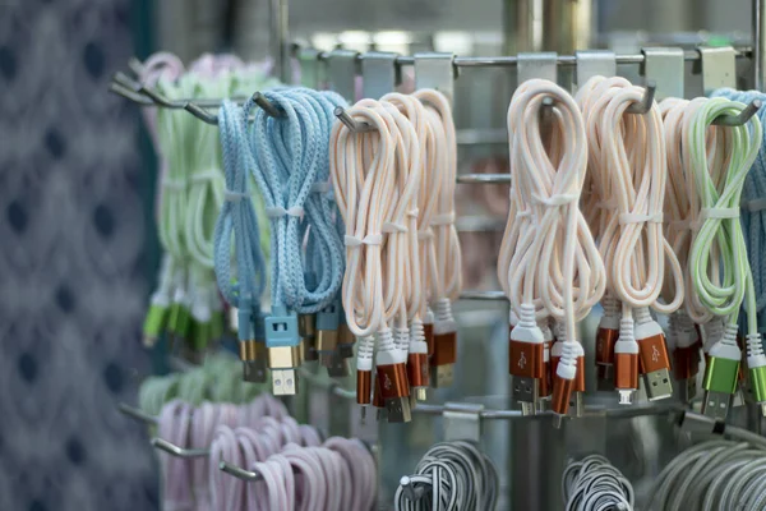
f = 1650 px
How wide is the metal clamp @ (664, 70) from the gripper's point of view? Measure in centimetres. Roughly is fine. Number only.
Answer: 2
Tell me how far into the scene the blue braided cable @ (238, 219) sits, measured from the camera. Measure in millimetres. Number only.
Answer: 869
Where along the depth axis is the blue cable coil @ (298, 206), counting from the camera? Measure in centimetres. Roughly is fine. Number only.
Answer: 82
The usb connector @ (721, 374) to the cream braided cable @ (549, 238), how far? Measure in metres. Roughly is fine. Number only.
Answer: 0.12
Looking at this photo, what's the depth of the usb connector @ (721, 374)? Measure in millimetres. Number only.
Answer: 815
